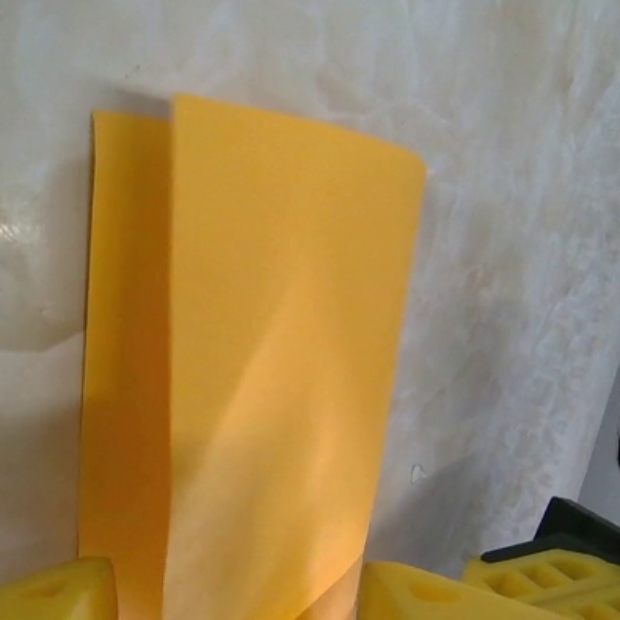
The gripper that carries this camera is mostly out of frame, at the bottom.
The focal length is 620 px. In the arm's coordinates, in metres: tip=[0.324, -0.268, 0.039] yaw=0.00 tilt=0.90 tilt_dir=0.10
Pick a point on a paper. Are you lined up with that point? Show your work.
Paper: at (240, 352)
Where the gripper would land if lowered vertically: (161, 547)
Error right in the image ~ 0.020 m
Error up in the image ~ 0.029 m
Image right, in the arm's axes = (cos(yaw), sin(yaw)) = (cos(0.00), sin(0.00)) = (1.000, 0.000)
Image up, in the arm's axes = (-sin(yaw), cos(yaw)) = (0.000, 1.000)
Move = error right * image right + error up * image up = 0.020 * (1.000, 0.000) + 0.029 * (0.000, 1.000) = (0.020, 0.029) m
New position = tip + move = (0.324, -0.268) + (0.020, 0.029) = (0.344, -0.239) m
Length of the move = sqrt(0.020**2 + 0.029**2) = 0.035 m
Lined up (within 0.02 m)? 0.035 >= 0.02, so no
